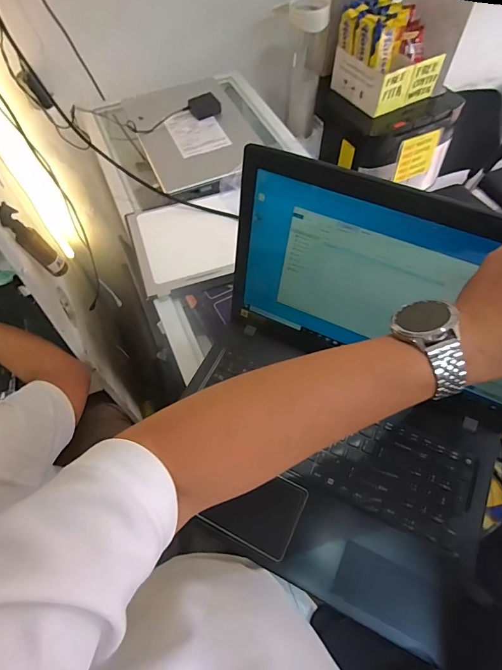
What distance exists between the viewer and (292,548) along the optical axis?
0.409 meters

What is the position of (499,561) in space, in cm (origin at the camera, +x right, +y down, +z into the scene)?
(26.5, 24.2, 39.9)

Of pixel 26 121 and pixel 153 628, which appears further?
pixel 26 121

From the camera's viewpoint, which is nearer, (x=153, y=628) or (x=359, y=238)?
(x=153, y=628)

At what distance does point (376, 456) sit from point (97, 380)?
2.308 ft

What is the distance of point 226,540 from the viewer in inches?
15.87

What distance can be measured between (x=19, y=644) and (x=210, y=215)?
2.194ft

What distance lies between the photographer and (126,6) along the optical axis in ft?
3.080

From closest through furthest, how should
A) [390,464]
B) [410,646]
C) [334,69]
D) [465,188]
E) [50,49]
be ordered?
[410,646] → [390,464] → [50,49] → [334,69] → [465,188]

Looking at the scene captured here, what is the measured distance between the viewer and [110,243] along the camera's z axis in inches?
45.68

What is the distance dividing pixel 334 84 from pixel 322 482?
0.999 m

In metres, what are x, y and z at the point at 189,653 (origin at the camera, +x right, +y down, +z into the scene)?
(-0.039, 0.201, 0.237)

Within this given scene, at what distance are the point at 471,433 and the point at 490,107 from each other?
63.30 inches

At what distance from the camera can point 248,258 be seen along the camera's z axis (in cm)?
47.5

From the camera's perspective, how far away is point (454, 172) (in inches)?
65.71

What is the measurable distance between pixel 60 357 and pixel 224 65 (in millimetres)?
890

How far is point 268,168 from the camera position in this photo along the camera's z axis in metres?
0.400

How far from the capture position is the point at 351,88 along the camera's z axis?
948 mm

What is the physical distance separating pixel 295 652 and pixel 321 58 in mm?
1185

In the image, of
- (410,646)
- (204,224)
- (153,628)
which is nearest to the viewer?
(153,628)

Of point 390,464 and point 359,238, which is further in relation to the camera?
point 390,464

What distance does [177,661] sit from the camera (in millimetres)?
226

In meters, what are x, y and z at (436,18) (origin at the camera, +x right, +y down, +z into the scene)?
(0.449, -0.766, 0.924)
